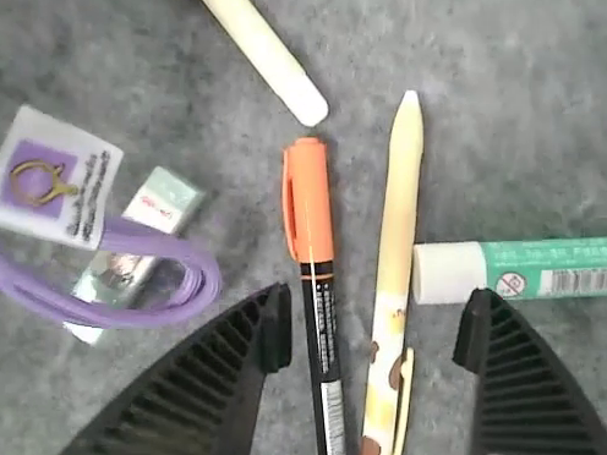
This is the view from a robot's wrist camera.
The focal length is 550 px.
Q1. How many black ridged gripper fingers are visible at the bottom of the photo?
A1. There are two gripper fingers.

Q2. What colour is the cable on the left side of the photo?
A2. The cable is purple.

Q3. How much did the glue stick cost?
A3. Can't tell from the photo.

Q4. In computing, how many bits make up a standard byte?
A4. Eight bits

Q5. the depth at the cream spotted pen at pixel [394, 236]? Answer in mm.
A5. ~183 millimeters

